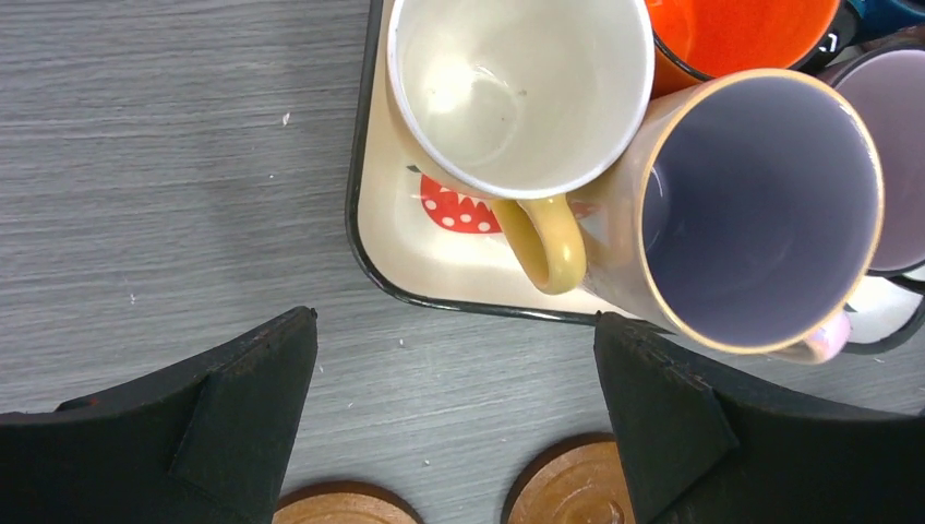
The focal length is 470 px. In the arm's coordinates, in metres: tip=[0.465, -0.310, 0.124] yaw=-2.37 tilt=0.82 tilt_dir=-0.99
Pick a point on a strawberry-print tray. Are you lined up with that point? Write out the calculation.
Strawberry-print tray: pixel (429, 242)
Where the gripper would land, going straight down: (422, 290)
Offset right in the image ≈ 0.004 m
Offset up in the image ≈ 0.023 m
Image right, in the arm's axes = (cos(yaw), sin(yaw)) = (cos(-2.37), sin(-2.37)) = (-0.717, -0.697)
Image up, in the arm's axes = (-sin(yaw), cos(yaw)) = (0.697, -0.717)
Move = offset right · image right + offset up · image up = 0.004 · (-0.717, -0.697) + 0.023 · (0.697, -0.717) = (0.013, -0.019) m
New position = tip + move = (0.465, -0.310) + (0.013, -0.019) = (0.478, -0.329) m
Distance to move = √(0.013² + (-0.019)²) = 0.023 m
Lined up (within 0.02 m)? 0.023 ≥ 0.02, so no
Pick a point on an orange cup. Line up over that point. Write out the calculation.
Orange cup: pixel (721, 37)
Where the gripper would land, going straight down: (422, 290)
Offset right in the image ≈ 0.134 m
Offset up in the image ≈ 0.118 m
Image right, in the arm's axes = (cos(yaw), sin(yaw)) = (cos(-2.37), sin(-2.37)) = (-0.717, -0.697)
Image up, in the arm's axes = (-sin(yaw), cos(yaw)) = (0.697, -0.717)
Move = offset right · image right + offset up · image up = 0.134 · (-0.717, -0.697) + 0.118 · (0.697, -0.717) = (-0.014, -0.178) m
New position = tip + move = (0.465, -0.310) + (-0.014, -0.178) = (0.451, -0.488) m
Distance to move = √((-0.014)² + (-0.178)²) = 0.179 m
Already lined up (within 0.02 m)? 0.179 ≥ 0.02, so no
